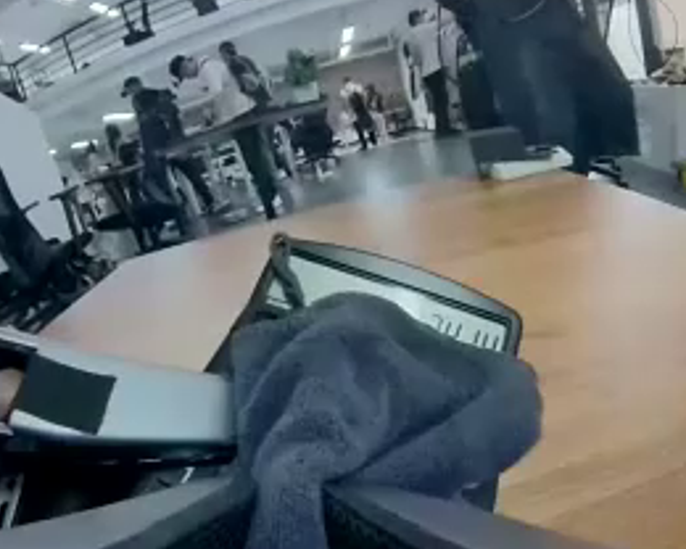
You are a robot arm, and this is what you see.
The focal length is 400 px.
Depth to the point at <623, 399>, please. Answer in metres. Format: JSON
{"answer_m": 0.219}
What's the range from the camera to the point at <286, 489> (metres)? Format: JSON
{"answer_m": 0.081}
Length of the straight line joining the point at <230, 312> and the point at <104, 325> (metres)? Format: JSON
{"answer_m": 0.235}
